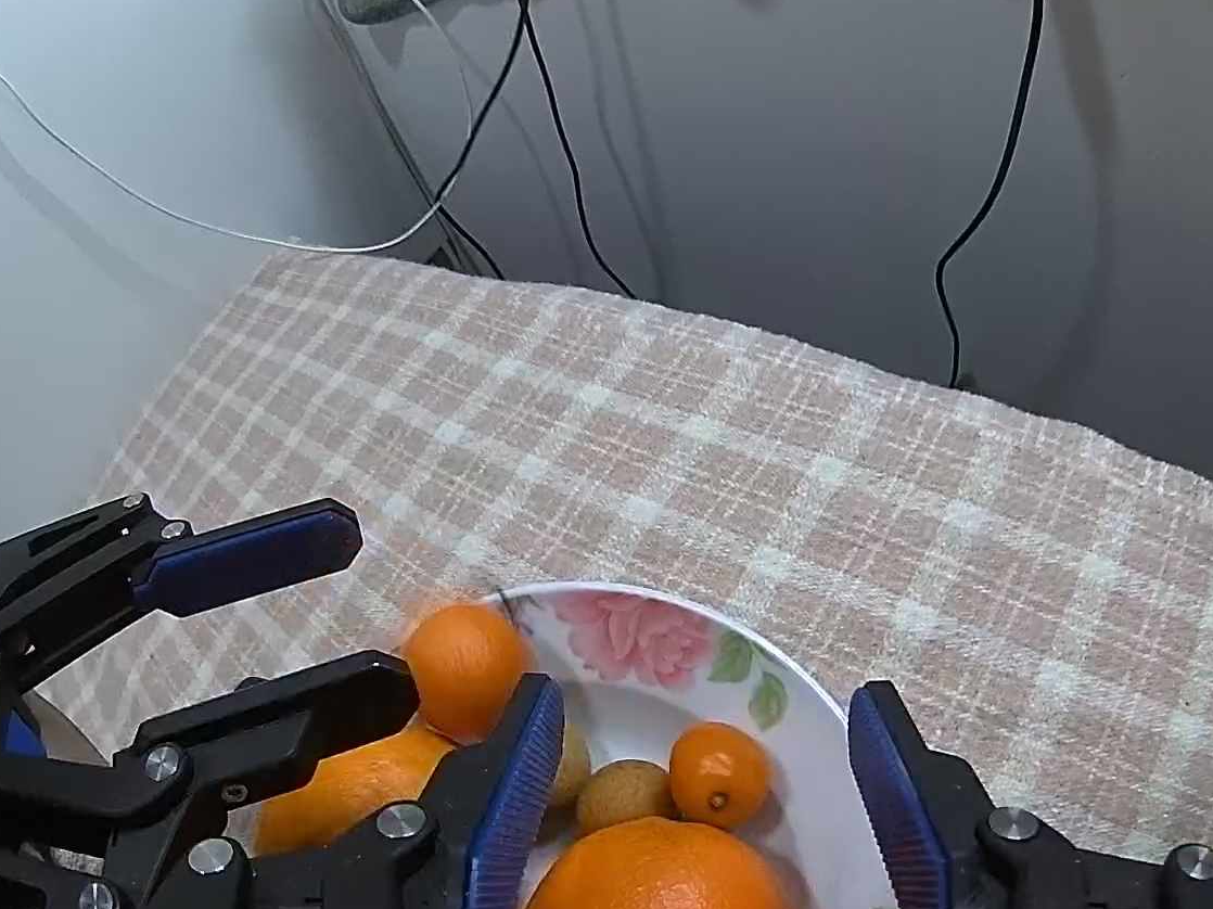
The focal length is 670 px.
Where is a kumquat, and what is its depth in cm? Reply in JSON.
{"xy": [722, 773], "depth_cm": 14.6}
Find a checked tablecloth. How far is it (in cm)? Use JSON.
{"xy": [1020, 532], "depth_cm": 19.8}
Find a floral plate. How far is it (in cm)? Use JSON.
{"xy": [805, 705], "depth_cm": 15.7}
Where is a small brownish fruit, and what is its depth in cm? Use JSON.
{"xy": [627, 794], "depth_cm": 15.8}
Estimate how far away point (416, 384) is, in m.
0.288
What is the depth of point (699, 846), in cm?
12.6
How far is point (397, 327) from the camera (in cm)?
31.2
